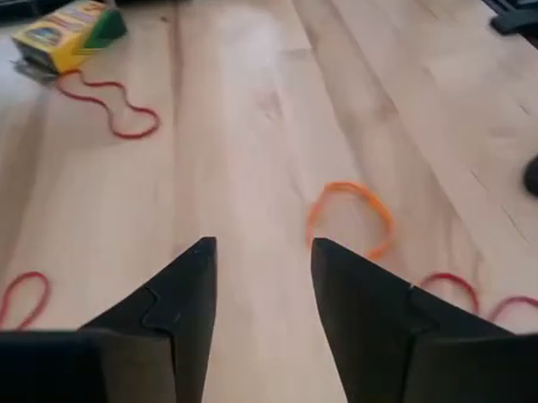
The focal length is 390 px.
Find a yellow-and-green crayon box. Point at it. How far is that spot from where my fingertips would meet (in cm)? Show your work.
Where the fingertips would meet: at (267, 258), depth ≈ 11.0 cm
Yellow-and-green crayon box: at (79, 29), depth ≈ 40.4 cm
Ahead = object depth - fingertip depth = 40.4 - 11.0 = 29.4 cm
Right of the fingertips ≈ -16.8 cm
Down from the fingertips ≈ -18.8 cm
Distance = sqrt(ahead^2 + right^2 + down^2) = sqrt(29.4^2 + (-16.8)^2 + (-18.8)^2) = 38.7 cm
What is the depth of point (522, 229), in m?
0.240
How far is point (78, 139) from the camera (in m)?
0.334
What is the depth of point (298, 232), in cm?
25.6
